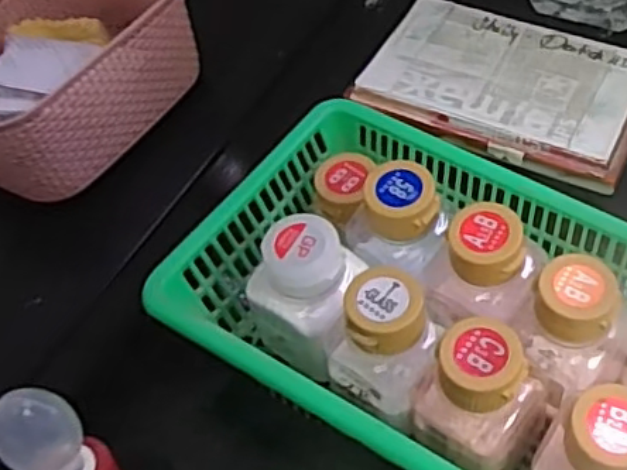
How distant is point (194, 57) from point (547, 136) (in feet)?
0.910

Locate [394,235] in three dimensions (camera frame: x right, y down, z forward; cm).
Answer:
(3.3, 0.0, 30.9)

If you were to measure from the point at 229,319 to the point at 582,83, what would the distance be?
0.714 ft

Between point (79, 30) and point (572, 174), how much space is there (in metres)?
0.354

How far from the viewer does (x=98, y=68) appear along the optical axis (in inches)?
19.27

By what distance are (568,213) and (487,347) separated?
0.277 feet

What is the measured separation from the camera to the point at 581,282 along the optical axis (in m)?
0.271

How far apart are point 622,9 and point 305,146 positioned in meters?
0.246

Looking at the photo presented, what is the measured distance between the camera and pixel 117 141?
0.529 metres

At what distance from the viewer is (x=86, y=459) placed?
0.241 m

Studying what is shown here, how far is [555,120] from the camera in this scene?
0.390 metres

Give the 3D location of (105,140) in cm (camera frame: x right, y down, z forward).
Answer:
(-12.5, -6.0, 52.1)

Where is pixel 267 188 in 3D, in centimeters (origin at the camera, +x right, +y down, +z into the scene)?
(-1.8, -2.1, 35.8)

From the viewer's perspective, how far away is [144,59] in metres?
0.515

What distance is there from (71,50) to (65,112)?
7.2 centimetres

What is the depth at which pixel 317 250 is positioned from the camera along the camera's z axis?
303 millimetres

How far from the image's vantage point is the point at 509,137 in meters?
0.393

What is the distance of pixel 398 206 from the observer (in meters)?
0.309
